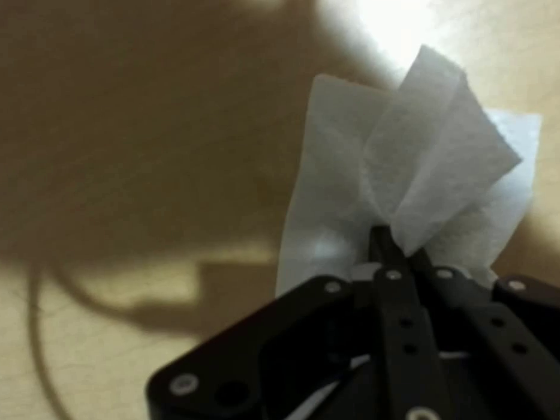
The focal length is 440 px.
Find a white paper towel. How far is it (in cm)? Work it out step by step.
Position in the image: (409, 156)
Edge pixels: (300, 163), (530, 196)
Apparent size = sqrt((530 - 300)^2 + (196 - 163)^2) = 232 px
Real size ≈ 8.8 cm
Distance = focal length * real size / apparent size = 440 * 8.8 / 232 = 16.7 cm
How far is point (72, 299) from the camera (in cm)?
19.2
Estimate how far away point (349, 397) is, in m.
0.085
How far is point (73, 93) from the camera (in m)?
0.182
